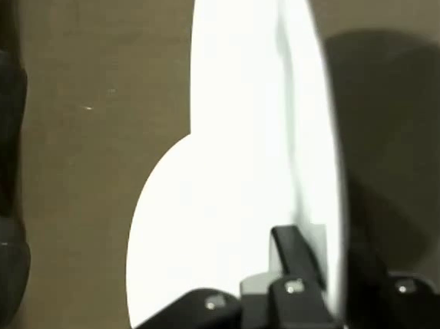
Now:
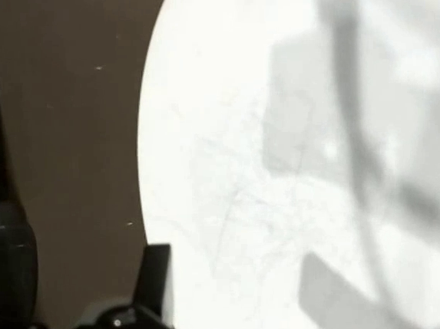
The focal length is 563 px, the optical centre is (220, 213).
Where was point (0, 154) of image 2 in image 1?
[11, 175]
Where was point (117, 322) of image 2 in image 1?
on the gripper
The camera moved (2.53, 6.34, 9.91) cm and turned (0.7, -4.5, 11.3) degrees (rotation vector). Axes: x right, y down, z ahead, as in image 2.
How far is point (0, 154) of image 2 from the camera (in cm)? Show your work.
Match in image 1: (11, 175)
Lens distortion: small
Corrected for the turn = (11, 175) rotated by (-0.7, 4.5, -11.3) degrees = (57, 219)
Shift in y = 219 - 154 = 65 px
Pixels from centre = 219 - 213 = 6 px
Depth = (focal length * move down - pixels from centre * move ahead) / shift = (563 * 6.34 - 6 * 9.91) / 65 = (3569.42 - 59.46) / 65 = 3509.96 / 65 = 54.0 cm
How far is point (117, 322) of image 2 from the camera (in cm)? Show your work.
Match in image 1: it moves with the camera, so can't triangulate
Depth ≈ 11.4 cm
